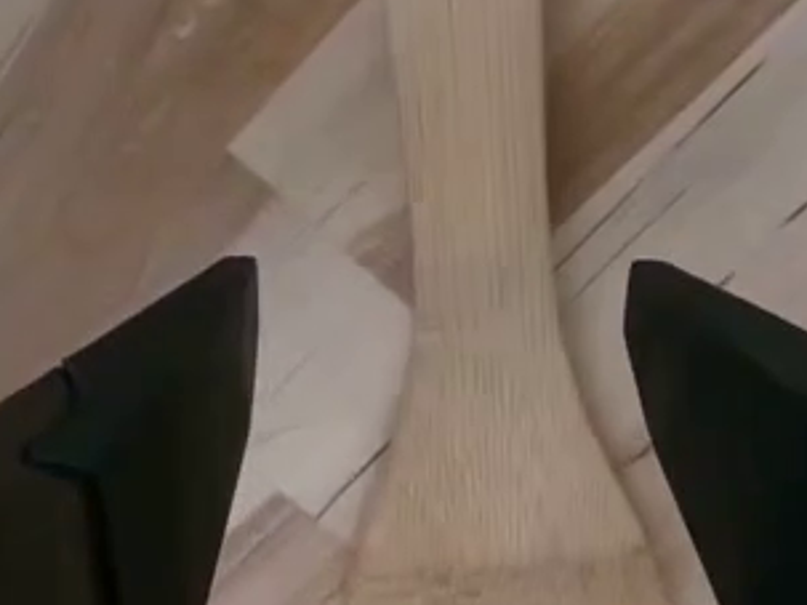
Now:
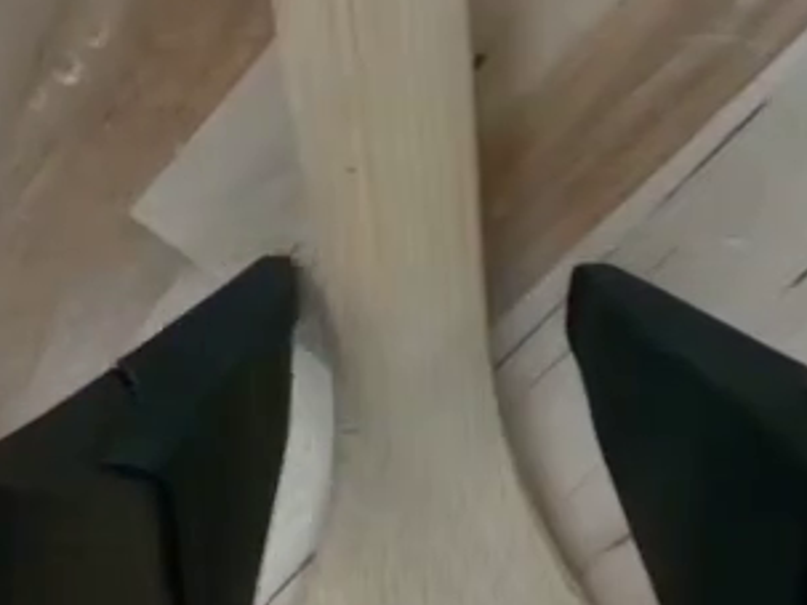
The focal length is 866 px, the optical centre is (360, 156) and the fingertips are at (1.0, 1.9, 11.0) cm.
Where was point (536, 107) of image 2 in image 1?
[571, 68]
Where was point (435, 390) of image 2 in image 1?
[501, 293]
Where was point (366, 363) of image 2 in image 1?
[441, 270]
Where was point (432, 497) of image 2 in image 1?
[491, 385]
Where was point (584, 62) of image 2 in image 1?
[609, 31]
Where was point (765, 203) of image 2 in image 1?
[759, 153]
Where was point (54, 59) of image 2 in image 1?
[173, 16]
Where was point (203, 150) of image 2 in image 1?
[292, 96]
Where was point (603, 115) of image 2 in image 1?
[626, 74]
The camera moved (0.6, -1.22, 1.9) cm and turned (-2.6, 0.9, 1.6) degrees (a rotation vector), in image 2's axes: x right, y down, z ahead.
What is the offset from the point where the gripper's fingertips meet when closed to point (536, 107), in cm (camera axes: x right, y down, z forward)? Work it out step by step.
Same point in image 1: (571, 68)
Lens distortion: small
Without the rotation = (571, 68) rotated by (2.6, -0.9, -1.6) degrees = (555, 23)
Parallax in y = 23 - 107 = -84 px
Pixels from centre = 23 - 156 = -133 px
Depth = (focal length · move down - pixels from centre · move ahead) / parallax = (866 · (-1.22) - (-133) · 1.9) / (-84) = (-1056.52 - (-252.7)) / (-84) = -803.82 / (-84) = 9.6 cm
Right of the camera = (x - centre x) · depth / focal length = (536 - 360) · 9.6 / 866 = 2.0 cm
Down from the camera = (y - centre y) · depth / focal length = (107 - 156) · 9.6 / 866 = -0.5 cm
From the fingertips = (right, down, depth) - fingertips = (2.0, -0.5, 9.6) - (1.0, 1.9, 11.0) = (1.0, -2.4, -1.4) cm
Between the fingers? no
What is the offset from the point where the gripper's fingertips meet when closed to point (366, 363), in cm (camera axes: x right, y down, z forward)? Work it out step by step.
Same point in image 1: (441, 270)
Lens distortion: small
Without the rotation = (441, 270) rotated by (2.6, -0.9, -1.6) degrees = (430, 228)
Parallax in y = 228 - 363 = -135 px
Pixels from centre = 228 - 156 = 72 px
Depth = (focal length · move down - pixels from centre · move ahead) / parallax = (866 · (-1.22) - 72 · 1.9) / (-135) = (-1056.52 - 136.8) / (-135) = -1193.32 / (-135) = 8.8 cm
Right of the camera = (x - centre x) · depth / focal length = (366 - 360) · 8.8 / 866 = 0.1 cm
Down from the camera = (y - centre y) · depth / focal length = (363 - 156) · 8.8 / 866 = 2.1 cm
From the fingertips = (right, down, depth) - fingertips = (0.1, 2.1, 8.8) - (1.0, 1.9, 11.0) = (-0.9, 0.2, -2.2) cm
Between the fingers? yes
